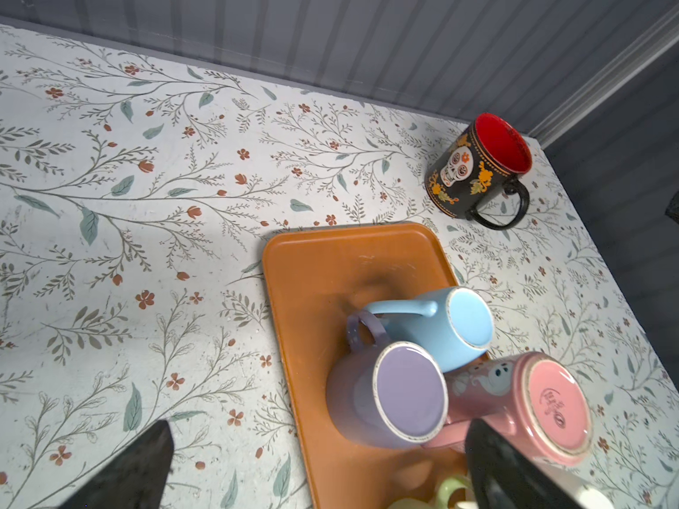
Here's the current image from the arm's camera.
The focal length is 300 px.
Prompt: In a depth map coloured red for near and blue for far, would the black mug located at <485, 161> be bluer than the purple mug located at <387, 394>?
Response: yes

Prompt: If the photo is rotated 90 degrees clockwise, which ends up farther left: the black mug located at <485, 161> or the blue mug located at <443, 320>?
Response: the blue mug

